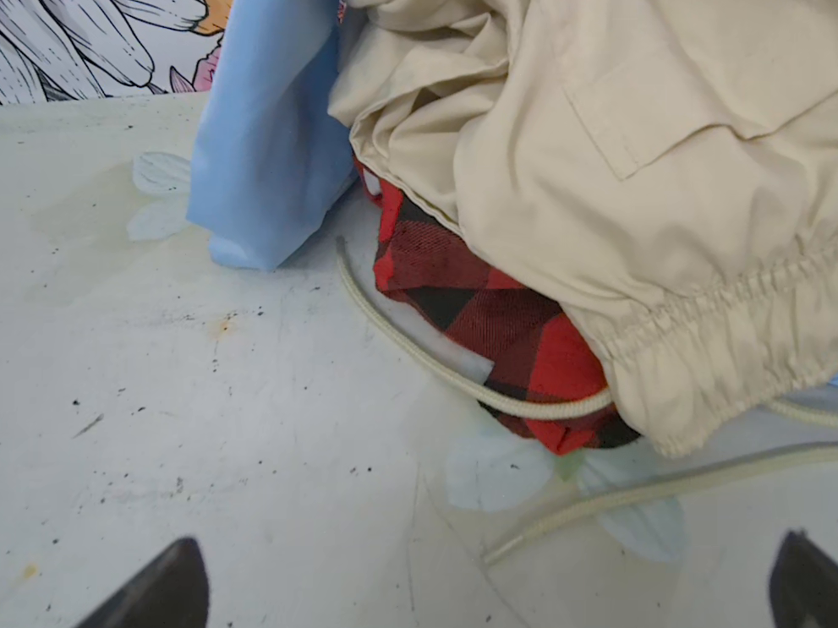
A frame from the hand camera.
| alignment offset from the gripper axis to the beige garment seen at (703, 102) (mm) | right 66, up 45 |
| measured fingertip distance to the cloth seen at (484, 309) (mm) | 133 |
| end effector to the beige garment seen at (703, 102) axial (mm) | 106 |
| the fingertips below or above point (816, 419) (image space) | below |
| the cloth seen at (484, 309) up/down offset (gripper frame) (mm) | down 37 |
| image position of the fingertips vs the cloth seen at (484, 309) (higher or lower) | lower |
